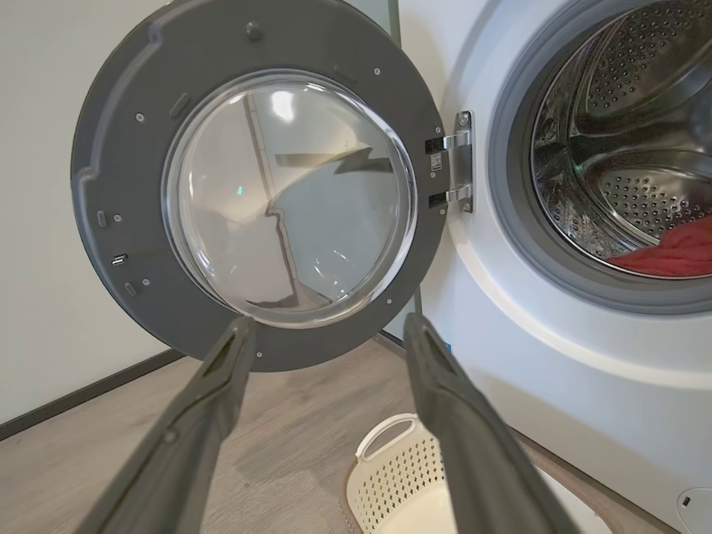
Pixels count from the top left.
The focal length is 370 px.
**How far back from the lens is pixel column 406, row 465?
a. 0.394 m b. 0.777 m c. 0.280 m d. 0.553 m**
d

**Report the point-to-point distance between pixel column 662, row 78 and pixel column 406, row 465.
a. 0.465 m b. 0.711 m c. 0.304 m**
b

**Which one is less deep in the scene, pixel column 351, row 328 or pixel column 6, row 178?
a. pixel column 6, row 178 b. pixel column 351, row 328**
b

